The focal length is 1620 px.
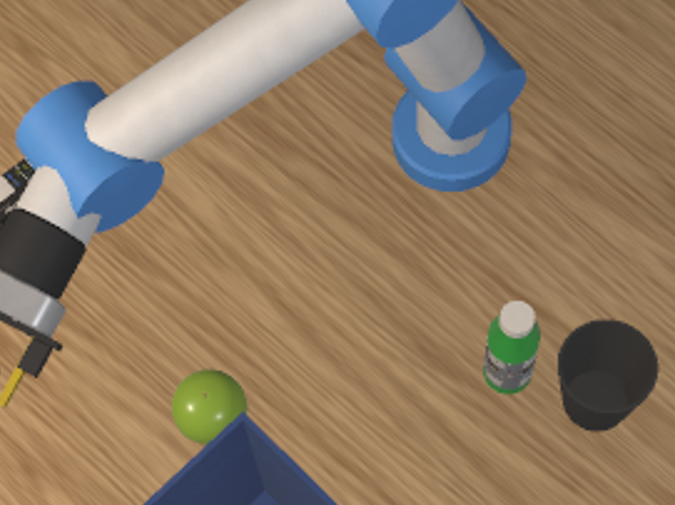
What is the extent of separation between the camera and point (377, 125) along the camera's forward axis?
1646mm

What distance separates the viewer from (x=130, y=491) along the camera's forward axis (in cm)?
150.3

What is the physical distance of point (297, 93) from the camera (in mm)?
1664

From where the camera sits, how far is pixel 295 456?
59.48 inches
